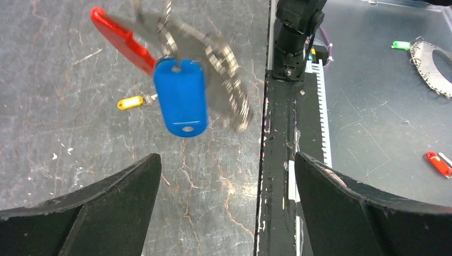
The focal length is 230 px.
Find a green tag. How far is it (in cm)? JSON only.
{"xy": [400, 45], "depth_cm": 58.2}
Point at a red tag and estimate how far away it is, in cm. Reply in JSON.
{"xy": [438, 162], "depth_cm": 42.5}
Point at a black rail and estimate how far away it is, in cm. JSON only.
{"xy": [280, 160], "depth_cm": 41.5}
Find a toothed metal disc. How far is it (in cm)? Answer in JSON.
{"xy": [429, 66], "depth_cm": 54.6}
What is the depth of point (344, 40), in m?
0.583
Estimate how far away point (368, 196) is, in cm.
8.0
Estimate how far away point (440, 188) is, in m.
0.410
